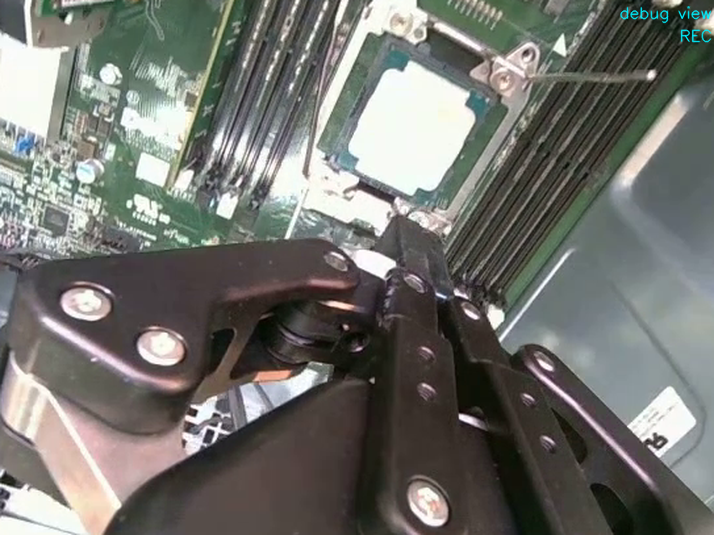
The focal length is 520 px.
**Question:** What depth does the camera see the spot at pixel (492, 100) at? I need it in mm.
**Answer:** 214

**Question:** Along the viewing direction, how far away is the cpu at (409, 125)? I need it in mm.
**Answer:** 217

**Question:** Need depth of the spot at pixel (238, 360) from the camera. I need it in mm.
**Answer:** 104

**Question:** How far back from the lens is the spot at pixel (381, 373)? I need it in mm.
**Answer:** 84

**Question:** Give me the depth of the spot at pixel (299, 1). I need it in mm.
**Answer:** 201

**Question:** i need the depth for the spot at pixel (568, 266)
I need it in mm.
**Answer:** 240

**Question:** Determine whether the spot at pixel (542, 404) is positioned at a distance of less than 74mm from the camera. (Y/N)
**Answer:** N

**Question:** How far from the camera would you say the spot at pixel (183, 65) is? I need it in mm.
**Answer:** 216

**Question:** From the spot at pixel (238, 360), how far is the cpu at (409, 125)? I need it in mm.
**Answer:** 144

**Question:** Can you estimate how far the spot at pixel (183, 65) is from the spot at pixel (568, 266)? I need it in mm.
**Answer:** 191

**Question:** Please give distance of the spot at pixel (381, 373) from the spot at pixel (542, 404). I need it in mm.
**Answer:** 33

